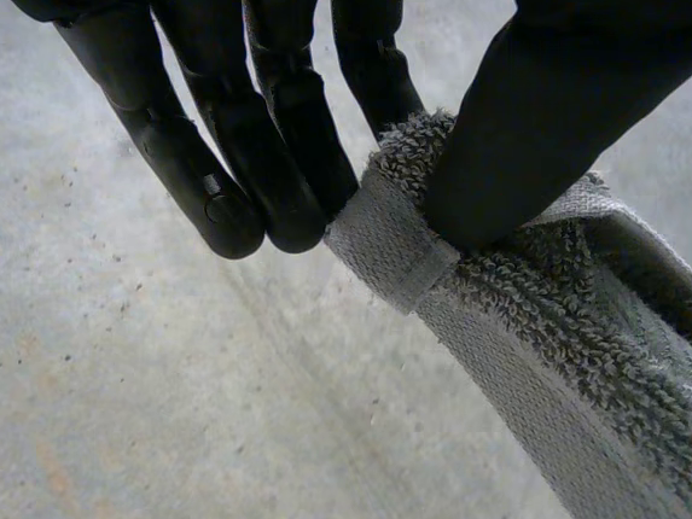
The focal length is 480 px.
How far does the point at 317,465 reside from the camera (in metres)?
0.730

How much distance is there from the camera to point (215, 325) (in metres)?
0.778

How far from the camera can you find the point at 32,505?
25.39 inches

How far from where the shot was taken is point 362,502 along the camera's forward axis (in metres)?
0.722

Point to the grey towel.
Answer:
[564,363]

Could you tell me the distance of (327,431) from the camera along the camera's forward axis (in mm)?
748

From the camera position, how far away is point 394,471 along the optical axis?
744 mm

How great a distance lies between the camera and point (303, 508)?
0.709 m
